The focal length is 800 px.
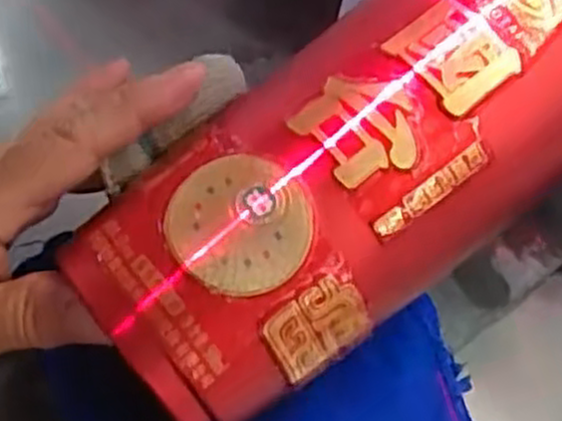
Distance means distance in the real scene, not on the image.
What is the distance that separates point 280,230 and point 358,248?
0.077 feet

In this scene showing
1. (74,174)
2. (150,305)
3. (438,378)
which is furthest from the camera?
(438,378)

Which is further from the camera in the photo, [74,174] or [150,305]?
[74,174]

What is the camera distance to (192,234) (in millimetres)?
216

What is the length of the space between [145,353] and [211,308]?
0.022 meters

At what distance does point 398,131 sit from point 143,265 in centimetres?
7.8

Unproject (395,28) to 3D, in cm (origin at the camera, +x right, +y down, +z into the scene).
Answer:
(3.3, -5.4, 24.0)

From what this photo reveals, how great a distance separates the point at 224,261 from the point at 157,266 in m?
0.018

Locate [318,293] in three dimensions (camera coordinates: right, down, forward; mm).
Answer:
(9, 22, 221)

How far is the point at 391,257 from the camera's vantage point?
0.767 feet

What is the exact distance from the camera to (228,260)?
0.214 meters

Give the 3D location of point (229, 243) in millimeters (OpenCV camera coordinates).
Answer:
(-14, 9, 215)

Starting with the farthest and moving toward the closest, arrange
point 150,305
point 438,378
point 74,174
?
1. point 438,378
2. point 74,174
3. point 150,305

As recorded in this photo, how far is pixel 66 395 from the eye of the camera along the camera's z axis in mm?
280

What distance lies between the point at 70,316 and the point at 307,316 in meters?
0.068

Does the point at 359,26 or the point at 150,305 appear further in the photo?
the point at 359,26

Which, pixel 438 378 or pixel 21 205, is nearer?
pixel 21 205

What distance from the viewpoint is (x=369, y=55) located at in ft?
0.776

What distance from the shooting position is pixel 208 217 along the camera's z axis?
0.218 m

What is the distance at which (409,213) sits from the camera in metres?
0.227

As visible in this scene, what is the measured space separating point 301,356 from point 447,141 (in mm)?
72

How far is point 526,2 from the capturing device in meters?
0.240

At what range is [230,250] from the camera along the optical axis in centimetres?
21.5
